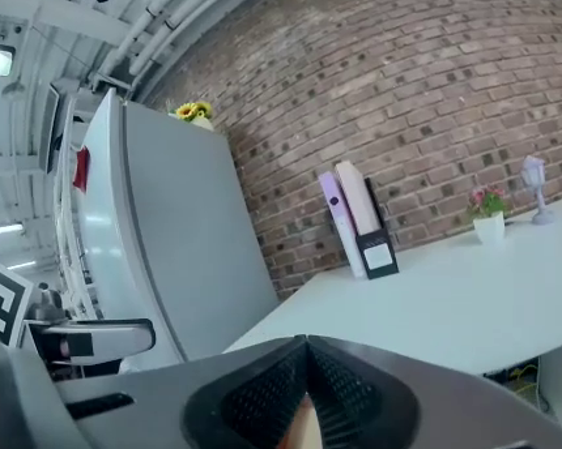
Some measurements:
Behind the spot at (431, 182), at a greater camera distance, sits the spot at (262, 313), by 5.9 inches.
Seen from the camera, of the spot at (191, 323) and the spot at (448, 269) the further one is the spot at (191, 323).
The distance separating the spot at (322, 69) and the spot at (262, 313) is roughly 43.2 inches.
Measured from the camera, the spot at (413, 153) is 24.7 inches away.
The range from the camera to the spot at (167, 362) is 16.4 inches.
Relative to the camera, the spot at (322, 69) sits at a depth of 30.4 inches.
